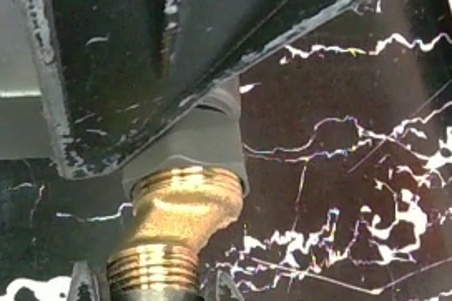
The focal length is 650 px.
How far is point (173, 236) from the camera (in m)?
0.133
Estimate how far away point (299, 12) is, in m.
0.112
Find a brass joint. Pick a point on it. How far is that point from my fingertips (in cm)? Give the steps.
Where the fingertips would meet: pixel (168, 281), depth ≈ 14.9 cm
Brass joint: pixel (181, 205), depth ≈ 13.6 cm
Ahead = object depth - fingertip depth = 13.6 - 14.9 = -1.3 cm
Right of the fingertips ≈ 0.3 cm
Down from the fingertips ≈ -1.8 cm
Distance = √(ahead² + right² + down²) = √((-1.3)² + 0.3² + (-1.8)²) = 2.2 cm
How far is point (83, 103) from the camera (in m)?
0.121
